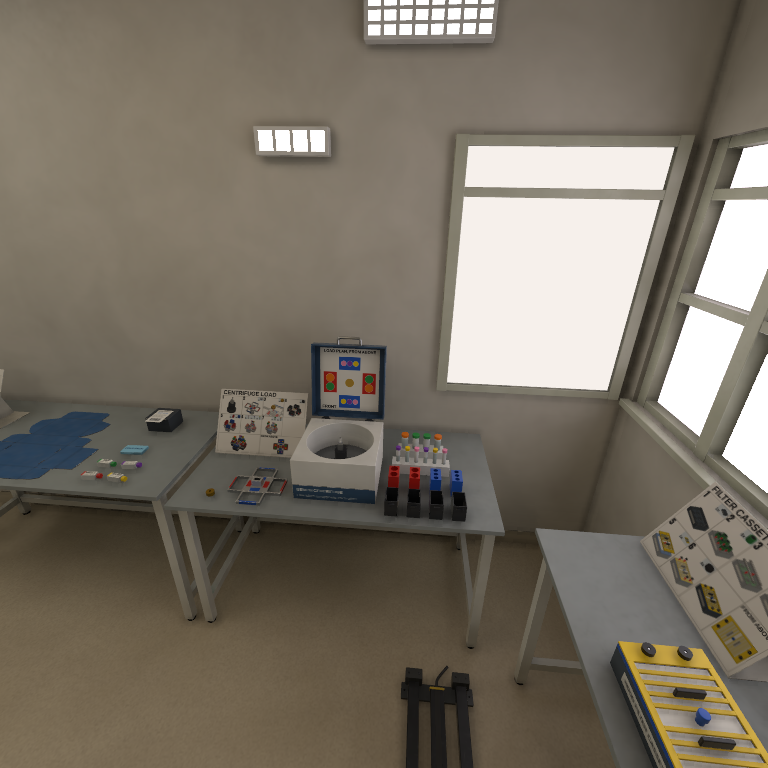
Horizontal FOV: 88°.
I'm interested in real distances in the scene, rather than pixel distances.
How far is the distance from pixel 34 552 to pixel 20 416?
80.3cm

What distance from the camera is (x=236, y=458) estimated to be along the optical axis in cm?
182.0

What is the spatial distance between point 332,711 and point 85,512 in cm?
200.9

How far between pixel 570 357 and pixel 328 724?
1.830 metres

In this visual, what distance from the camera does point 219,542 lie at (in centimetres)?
213.3

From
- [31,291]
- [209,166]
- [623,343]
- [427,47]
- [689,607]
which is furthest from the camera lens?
[31,291]

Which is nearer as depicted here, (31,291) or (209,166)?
(209,166)

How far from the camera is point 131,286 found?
190.9 centimetres

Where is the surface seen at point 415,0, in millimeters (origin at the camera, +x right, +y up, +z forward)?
(108, 1309, 1347)

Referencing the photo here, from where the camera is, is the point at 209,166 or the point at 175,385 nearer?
the point at 209,166

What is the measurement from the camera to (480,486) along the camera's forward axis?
5.470ft

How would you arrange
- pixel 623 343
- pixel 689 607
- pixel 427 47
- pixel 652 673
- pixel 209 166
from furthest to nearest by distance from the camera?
1. pixel 623 343
2. pixel 209 166
3. pixel 427 47
4. pixel 689 607
5. pixel 652 673

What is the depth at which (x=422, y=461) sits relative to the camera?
1738 mm

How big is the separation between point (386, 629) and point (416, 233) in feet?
5.946

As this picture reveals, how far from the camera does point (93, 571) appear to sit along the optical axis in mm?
2116

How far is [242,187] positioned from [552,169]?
127.3 cm

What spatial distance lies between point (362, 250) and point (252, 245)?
0.500 metres

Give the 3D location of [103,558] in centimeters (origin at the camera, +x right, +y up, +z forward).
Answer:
(-156.0, -97.0, 219.4)

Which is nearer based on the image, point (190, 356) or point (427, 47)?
point (427, 47)

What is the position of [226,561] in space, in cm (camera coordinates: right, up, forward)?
(-80.7, -90.9, 202.1)

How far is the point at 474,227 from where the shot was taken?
1663 millimetres

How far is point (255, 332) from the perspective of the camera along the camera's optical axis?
6.399 feet

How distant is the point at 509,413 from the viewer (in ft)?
6.595
